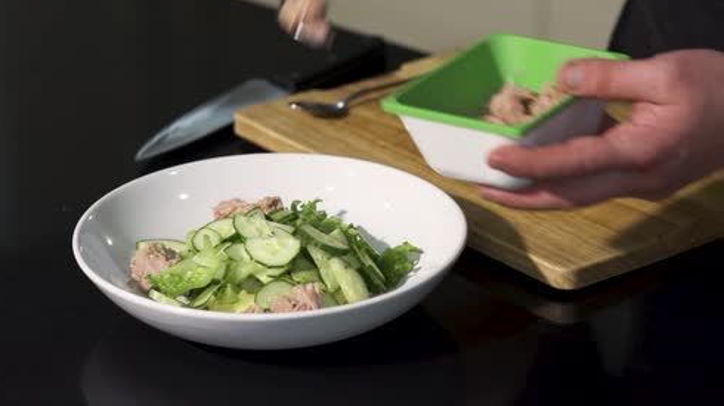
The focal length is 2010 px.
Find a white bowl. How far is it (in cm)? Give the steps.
Location: (253, 180)
Opposite edges: (73, 245), (466, 234)
Apparent size = √((466 - 73)² + (245 - 234)²) = 393 px
Real size ≈ 24.8 cm
Depth = focal length × real size / apparent size = 2010 × 24.8 / 393 = 126.8 cm
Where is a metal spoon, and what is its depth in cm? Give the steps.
Location: (340, 104)
Opposite edges: (293, 108), (411, 80)
Apparent size = √((411 - 293)² + (108 - 80)²) = 121 px
Real size ≈ 8.9 cm
Depth = focal length × real size / apparent size = 2010 × 8.9 / 121 = 147.8 cm
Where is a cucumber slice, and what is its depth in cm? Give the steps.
Location: (274, 248)
Opposite edges: (246, 250), (299, 247)
Apparent size = √((299 - 246)² + (250 - 247)²) = 53 px
Real size ≈ 3.1 cm
Depth = focal length × real size / apparent size = 2010 × 3.1 / 53 = 117.6 cm
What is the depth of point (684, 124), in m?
1.146
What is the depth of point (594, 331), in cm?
118.4
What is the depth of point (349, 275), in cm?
115.7
